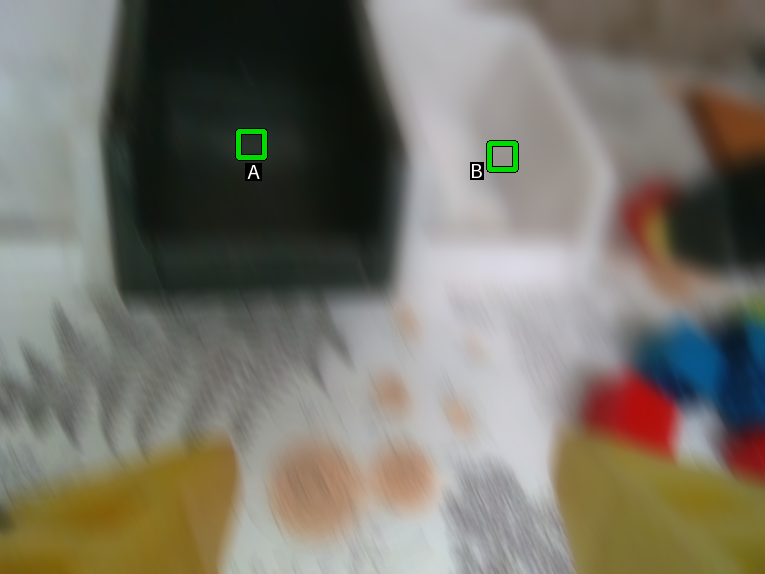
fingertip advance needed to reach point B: 28.1 cm.
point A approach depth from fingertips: 22.4 cm.
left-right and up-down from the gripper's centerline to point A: Left 8.5 cm, up 2.7 cm.
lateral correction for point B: Right.
